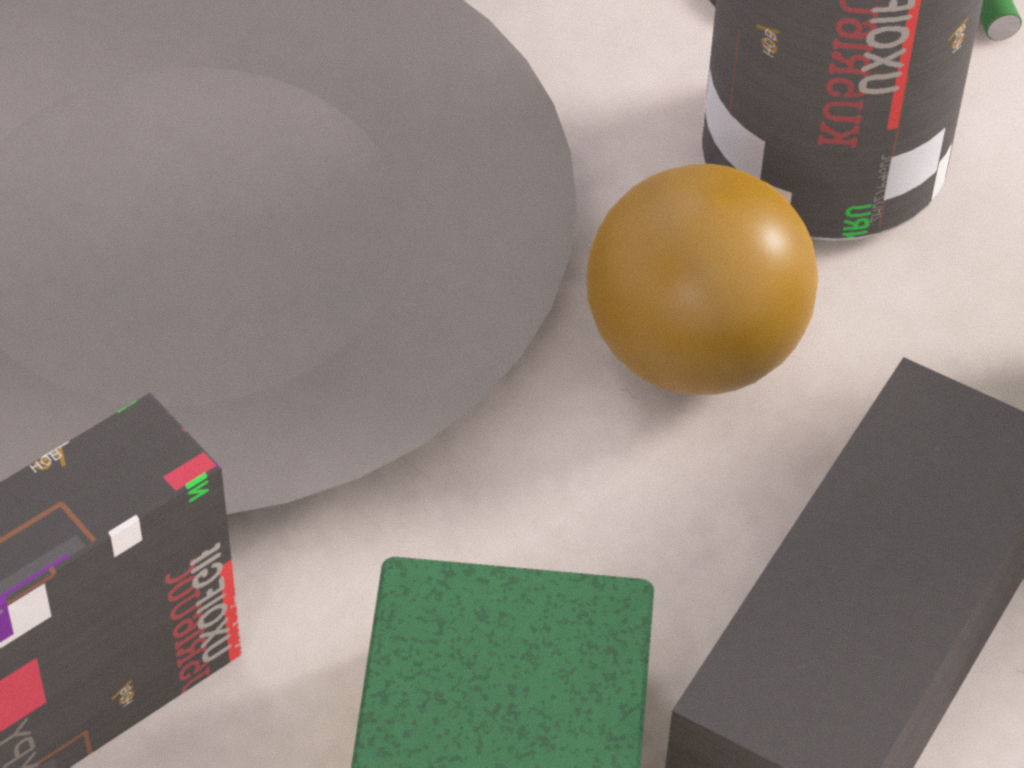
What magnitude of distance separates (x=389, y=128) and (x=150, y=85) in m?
0.067

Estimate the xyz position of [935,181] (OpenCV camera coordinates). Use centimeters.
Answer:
(11.1, -5.3, 71.9)

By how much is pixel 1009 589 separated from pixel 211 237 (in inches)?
8.81

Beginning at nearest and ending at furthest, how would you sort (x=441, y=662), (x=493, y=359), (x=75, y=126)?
(x=441, y=662) → (x=493, y=359) → (x=75, y=126)

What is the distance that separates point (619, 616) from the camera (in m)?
0.606

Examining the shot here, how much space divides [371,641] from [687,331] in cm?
11.2

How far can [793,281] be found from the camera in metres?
0.657

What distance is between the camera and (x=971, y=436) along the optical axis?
630 millimetres

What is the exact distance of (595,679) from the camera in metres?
0.596

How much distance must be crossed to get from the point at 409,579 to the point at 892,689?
10.9cm

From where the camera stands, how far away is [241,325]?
69.6cm

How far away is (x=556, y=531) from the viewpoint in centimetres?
66.4

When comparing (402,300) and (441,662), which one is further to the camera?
(402,300)

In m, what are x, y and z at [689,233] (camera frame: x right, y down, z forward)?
(0.042, -0.036, 0.650)

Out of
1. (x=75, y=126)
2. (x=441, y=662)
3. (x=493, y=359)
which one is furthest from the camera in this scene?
(x=75, y=126)

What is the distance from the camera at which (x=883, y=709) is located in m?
0.584

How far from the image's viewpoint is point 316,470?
65.3 centimetres

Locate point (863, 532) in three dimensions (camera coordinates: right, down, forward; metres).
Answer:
(0.078, 0.033, 0.613)

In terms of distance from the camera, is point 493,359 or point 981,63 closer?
point 493,359

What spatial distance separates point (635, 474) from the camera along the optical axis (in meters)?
0.675

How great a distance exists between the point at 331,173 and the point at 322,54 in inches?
1.59

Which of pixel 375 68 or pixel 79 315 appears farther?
pixel 375 68

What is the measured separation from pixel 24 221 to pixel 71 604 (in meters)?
0.168
